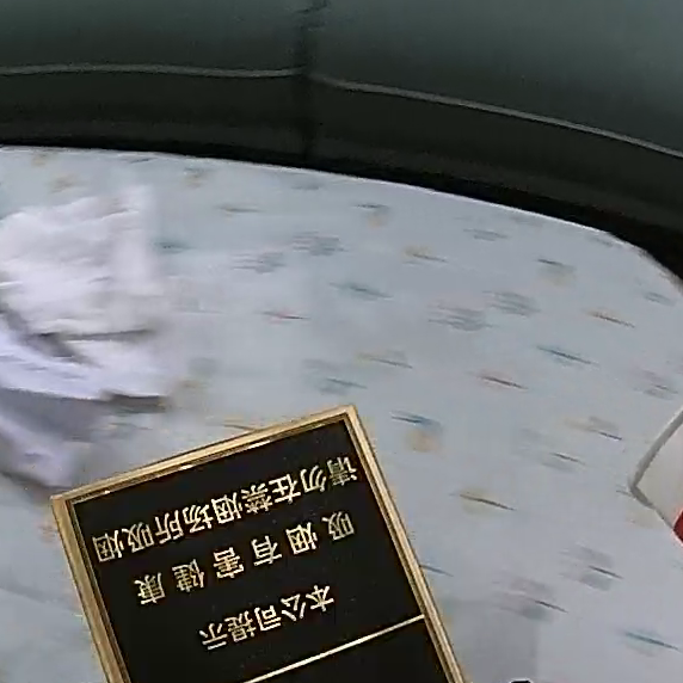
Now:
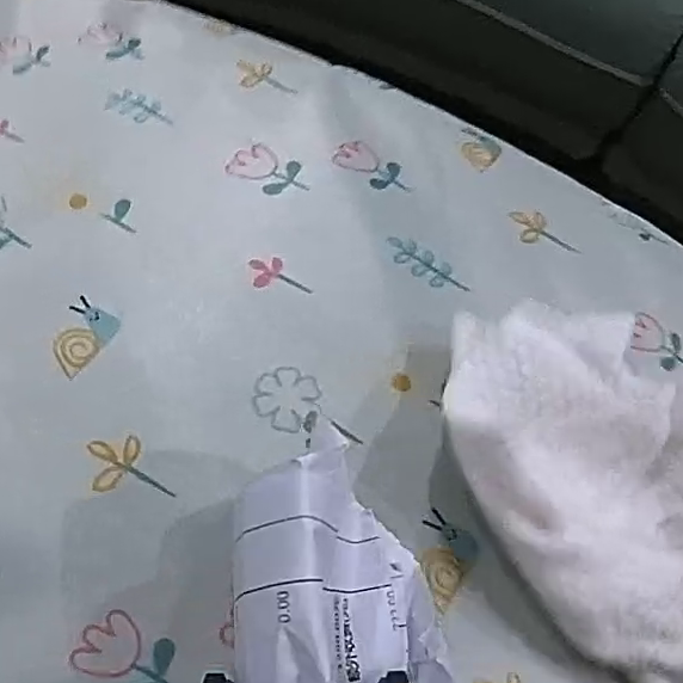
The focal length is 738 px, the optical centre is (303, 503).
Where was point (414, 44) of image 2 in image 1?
[132, 113]
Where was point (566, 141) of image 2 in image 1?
[270, 140]
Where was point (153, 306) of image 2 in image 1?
out of view
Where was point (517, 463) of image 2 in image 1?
[16, 269]
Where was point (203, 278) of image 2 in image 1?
out of view
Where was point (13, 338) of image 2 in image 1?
out of view
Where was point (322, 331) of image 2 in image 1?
out of view
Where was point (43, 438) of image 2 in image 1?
out of view
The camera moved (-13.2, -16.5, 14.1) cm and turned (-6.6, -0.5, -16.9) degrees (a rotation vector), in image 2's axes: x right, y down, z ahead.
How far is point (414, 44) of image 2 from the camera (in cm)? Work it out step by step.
Match in image 1: (132, 113)
Lens distortion: too large to triangulate
Depth by eye ≈ 52.4 cm
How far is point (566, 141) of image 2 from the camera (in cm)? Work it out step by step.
Match in image 1: (270, 140)
Lens distortion: too large to triangulate
Depth by eye ≈ 56.6 cm
